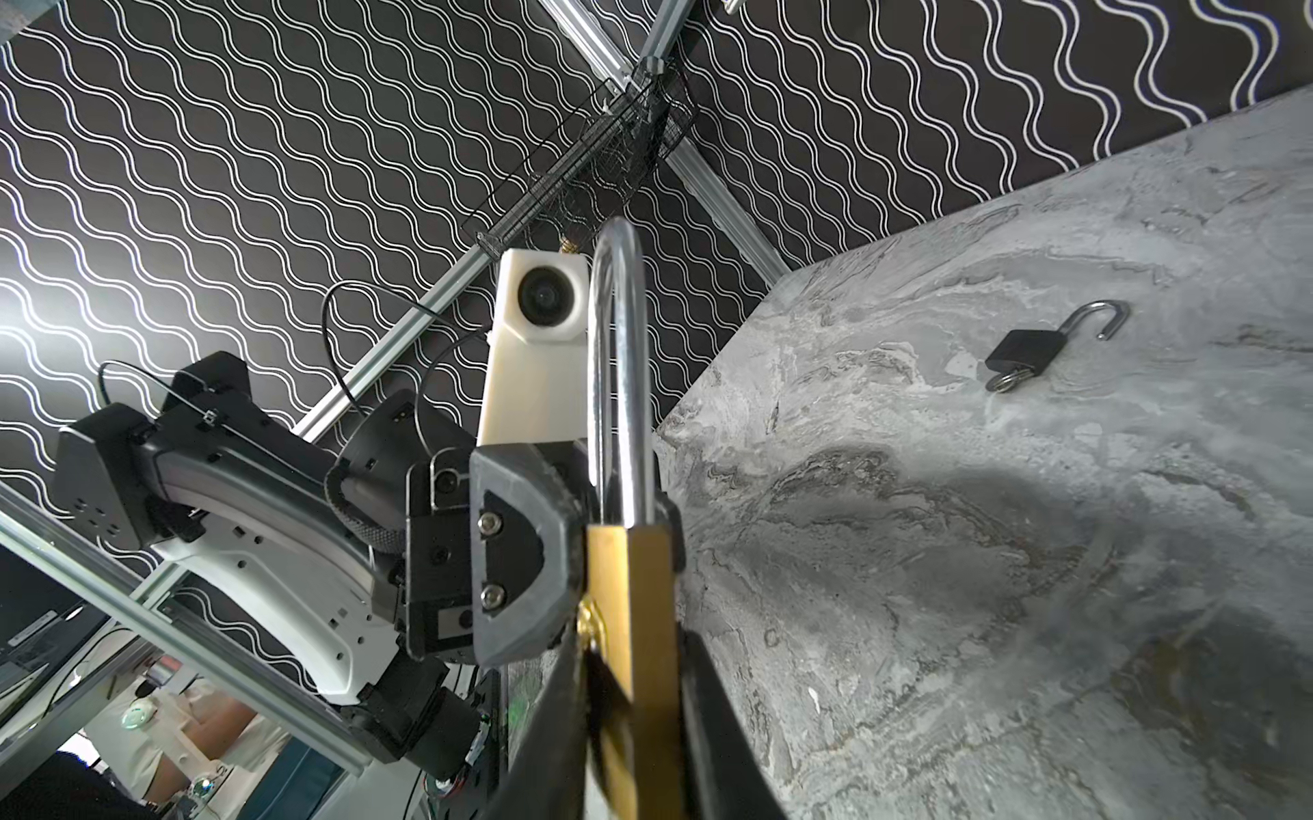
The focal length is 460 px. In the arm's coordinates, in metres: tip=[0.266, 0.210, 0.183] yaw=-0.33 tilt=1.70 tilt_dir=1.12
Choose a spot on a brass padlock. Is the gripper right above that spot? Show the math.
Brass padlock: pixel (630, 568)
Where the gripper would land: (627, 659)
Error right in the picture: about 0.020 m
Error up in the picture: about -0.013 m, ignoring height (the point only appears above the landing spot because of the viewpoint)
Picture right, in the arm's axes = (cos(yaw), sin(yaw)) = (cos(-0.33), sin(-0.33)) = (0.946, -0.324)
Picture up, in the arm's axes = (-sin(yaw), cos(yaw)) = (0.324, 0.946)
Move = error right * picture right + error up * picture up = 0.020 * (0.946, -0.324) + (-0.013) * (0.324, 0.946) = (0.015, -0.019) m
Target = tip + move = (0.266, 0.210) + (0.015, -0.019) = (0.281, 0.191) m
Length of the move = sqrt(0.015^2 + (-0.019)^2) = 0.024 m
Lined up (within 0.02 m)? 0.024 >= 0.02, so no
